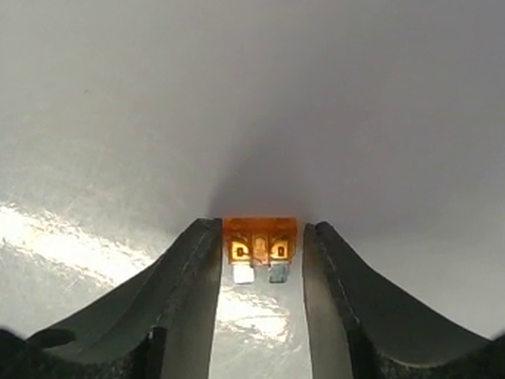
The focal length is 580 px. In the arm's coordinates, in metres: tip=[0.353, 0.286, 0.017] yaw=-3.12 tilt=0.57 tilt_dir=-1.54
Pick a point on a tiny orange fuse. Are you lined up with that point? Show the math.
Tiny orange fuse: pixel (259, 244)
Where the gripper would land: (250, 233)
Gap right in the image ≈ 0.003 m
Gap up in the image ≈ -0.002 m
Image right, in the arm's axes = (cos(yaw), sin(yaw)) = (cos(-3.12), sin(-3.12)) = (-1.000, -0.022)
Image up, in the arm's axes = (-sin(yaw), cos(yaw)) = (0.022, -1.000)
Move = gap right × image right + gap up × image up = 0.003 × (-1.000, -0.022) + (-0.002) × (0.022, -1.000) = (-0.003, 0.002) m
New position = tip + move = (0.353, 0.286) + (-0.003, 0.002) = (0.350, 0.288) m
Distance to move = √((-0.003)² + 0.002²) = 0.004 m
Lined up (within 0.02 m)? 0.004 < 0.02, so yes
